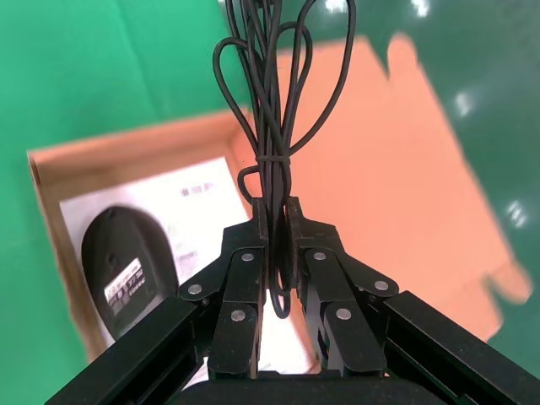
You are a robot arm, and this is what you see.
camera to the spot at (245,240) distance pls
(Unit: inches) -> The depth is 5.0 in.
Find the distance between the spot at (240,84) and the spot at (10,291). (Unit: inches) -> My estimate is 10.5 in.
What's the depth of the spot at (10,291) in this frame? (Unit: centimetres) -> About 24.0 cm from the camera.
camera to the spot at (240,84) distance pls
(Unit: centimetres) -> Looks like 37.1 cm.
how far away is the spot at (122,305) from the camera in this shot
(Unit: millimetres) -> Estimated at 244 mm.
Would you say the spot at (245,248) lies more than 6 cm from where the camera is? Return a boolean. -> True
